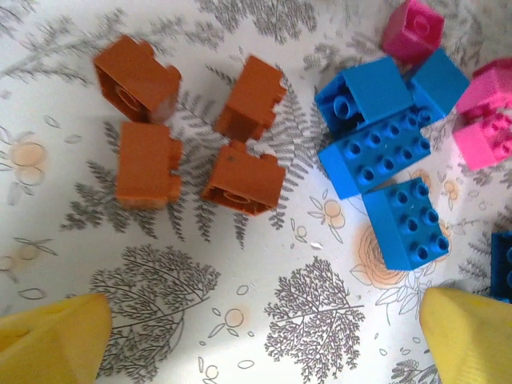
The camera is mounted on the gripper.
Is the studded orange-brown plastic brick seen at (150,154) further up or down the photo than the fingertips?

up

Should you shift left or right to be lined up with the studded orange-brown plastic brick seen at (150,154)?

left

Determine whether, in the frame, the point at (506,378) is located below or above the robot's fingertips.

below

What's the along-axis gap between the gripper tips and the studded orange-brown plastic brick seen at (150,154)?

approx. 0.050 m

